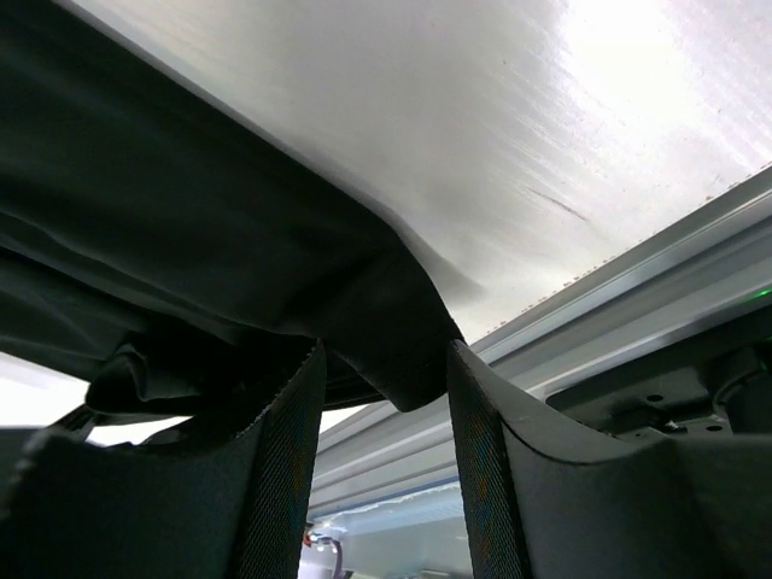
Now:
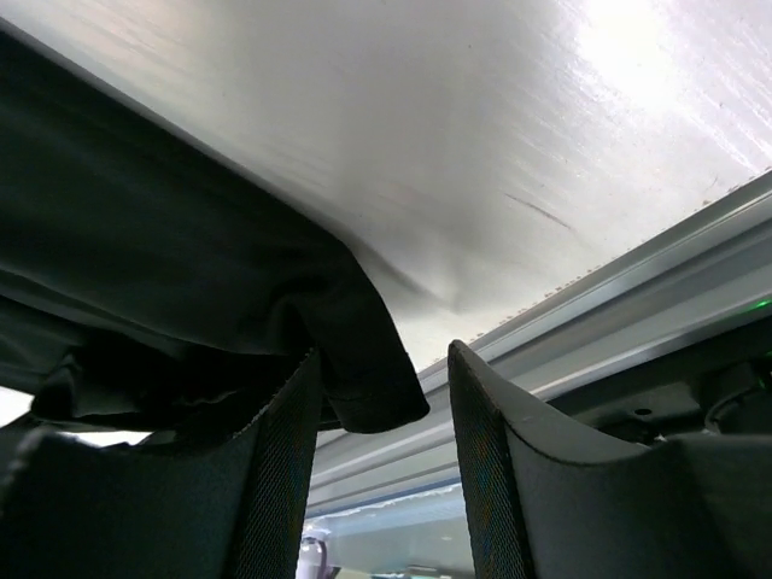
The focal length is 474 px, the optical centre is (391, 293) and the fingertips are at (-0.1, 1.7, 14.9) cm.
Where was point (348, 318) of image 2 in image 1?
[390, 297]
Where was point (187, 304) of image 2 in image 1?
[241, 288]
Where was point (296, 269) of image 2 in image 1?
[346, 252]
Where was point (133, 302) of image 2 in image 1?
[192, 286]
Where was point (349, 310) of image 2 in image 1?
[392, 289]
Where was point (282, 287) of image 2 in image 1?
[332, 270]
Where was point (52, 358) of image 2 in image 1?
[111, 345]
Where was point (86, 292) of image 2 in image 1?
[151, 277]
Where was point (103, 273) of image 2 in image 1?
[167, 259]
